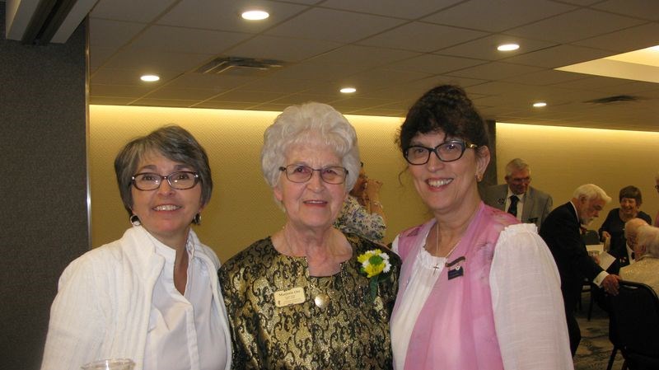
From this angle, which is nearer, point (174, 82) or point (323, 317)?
point (323, 317)

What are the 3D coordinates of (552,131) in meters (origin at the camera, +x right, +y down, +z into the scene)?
(4.84, -1.16, 13.69)

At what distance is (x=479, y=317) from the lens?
1878 mm

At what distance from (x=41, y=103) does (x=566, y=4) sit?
3891 millimetres

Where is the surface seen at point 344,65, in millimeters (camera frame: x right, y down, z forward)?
(162, -1267, 6680)

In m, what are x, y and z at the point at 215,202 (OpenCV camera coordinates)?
(-1.89, 0.29, 10.45)

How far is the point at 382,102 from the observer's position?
9.56m

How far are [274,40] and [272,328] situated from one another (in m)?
3.89

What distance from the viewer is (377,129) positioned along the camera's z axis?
11844mm

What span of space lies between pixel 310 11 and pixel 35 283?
278 cm

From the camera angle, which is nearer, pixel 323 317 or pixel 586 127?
pixel 323 317

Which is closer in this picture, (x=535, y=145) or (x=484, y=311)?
(x=484, y=311)

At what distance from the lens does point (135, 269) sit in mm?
2002

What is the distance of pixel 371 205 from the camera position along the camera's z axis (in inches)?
246

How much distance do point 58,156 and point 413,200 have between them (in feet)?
27.6

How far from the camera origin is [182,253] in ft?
7.42

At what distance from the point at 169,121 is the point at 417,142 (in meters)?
8.47

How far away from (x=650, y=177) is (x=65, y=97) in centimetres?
1449

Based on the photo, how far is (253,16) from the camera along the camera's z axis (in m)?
4.77

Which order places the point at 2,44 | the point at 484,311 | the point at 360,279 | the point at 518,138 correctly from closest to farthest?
the point at 484,311 < the point at 360,279 < the point at 2,44 < the point at 518,138

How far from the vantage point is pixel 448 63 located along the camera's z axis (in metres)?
6.73

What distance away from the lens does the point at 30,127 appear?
442cm

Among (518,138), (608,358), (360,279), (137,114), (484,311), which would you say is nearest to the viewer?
(484,311)
